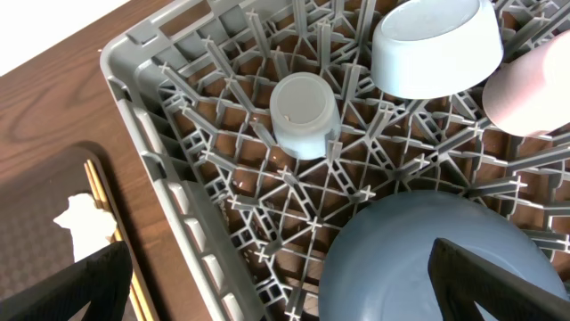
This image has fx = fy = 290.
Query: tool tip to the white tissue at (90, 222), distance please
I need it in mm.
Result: 359 mm away.
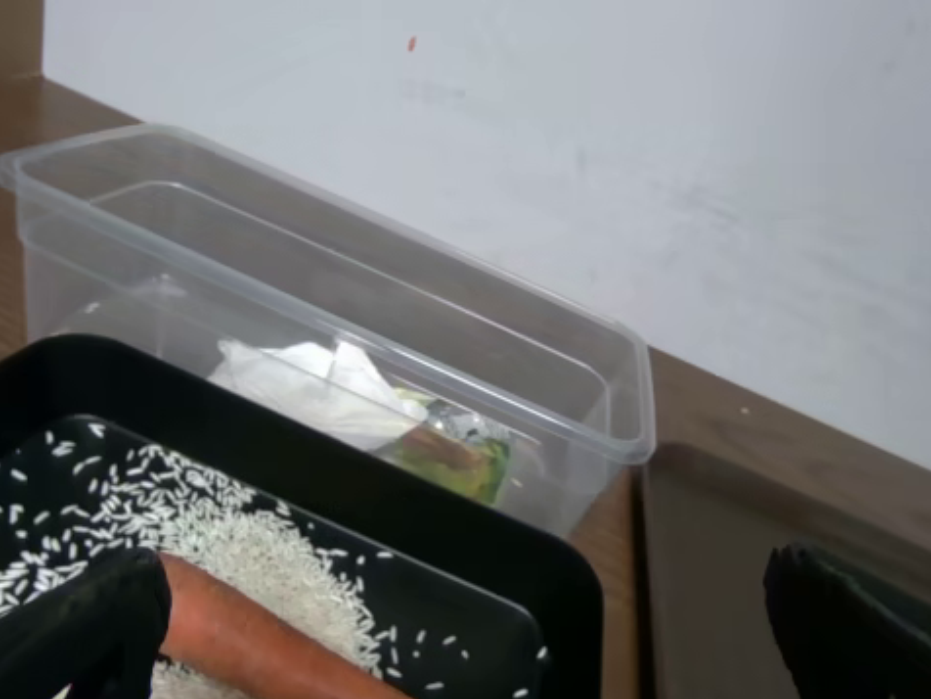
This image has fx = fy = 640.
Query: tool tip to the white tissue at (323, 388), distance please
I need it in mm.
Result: 223 mm away.
